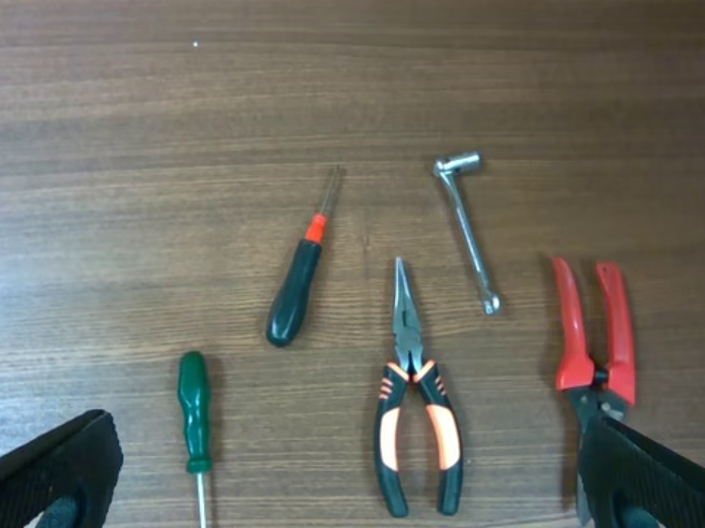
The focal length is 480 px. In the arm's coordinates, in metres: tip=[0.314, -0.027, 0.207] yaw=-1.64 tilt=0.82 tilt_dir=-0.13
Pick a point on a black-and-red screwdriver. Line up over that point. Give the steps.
Black-and-red screwdriver: pixel (297, 279)
Where the gripper would land: (326, 452)
Offset right in the picture ~ -0.023 m
Offset up in the picture ~ 0.109 m
Picture right, in the arm's axes = (cos(yaw), sin(yaw)) = (cos(-1.64), sin(-1.64)) = (-0.069, -0.998)
Picture up, in the arm's axes = (-sin(yaw), cos(yaw)) = (0.998, -0.069)
Move = offset right * picture right + offset up * picture up = -0.023 * (-0.069, -0.998) + 0.109 * (0.998, -0.069) = (0.110, 0.015) m
New position = tip + move = (0.314, -0.027) + (0.110, 0.015) = (0.424, -0.012) m
Distance to move = sqrt(0.110**2 + 0.015**2) = 0.111 m
Lined up to begin with (within 0.02 m)? 0.111 >= 0.02, so no
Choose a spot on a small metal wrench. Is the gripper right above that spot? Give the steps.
Small metal wrench: pixel (476, 261)
Where the gripper would land: (326, 452)
Offset right in the picture ~ 0.106 m
Offset up in the picture ~ 0.130 m
Picture right, in the arm's axes = (cos(yaw), sin(yaw)) = (cos(-1.64), sin(-1.64)) = (-0.069, -0.998)
Picture up, in the arm's axes = (-sin(yaw), cos(yaw)) = (0.998, -0.069)
Move = offset right * picture right + offset up * picture up = 0.106 * (-0.069, -0.998) + 0.130 * (0.998, -0.069) = (0.122, -0.115) m
New position = tip + move = (0.314, -0.027) + (0.122, -0.115) = (0.436, -0.142) m
Distance to move = sqrt(0.122**2 + (-0.115)**2) = 0.168 m
Lined up (within 0.02 m)? 0.168 >= 0.02, so no
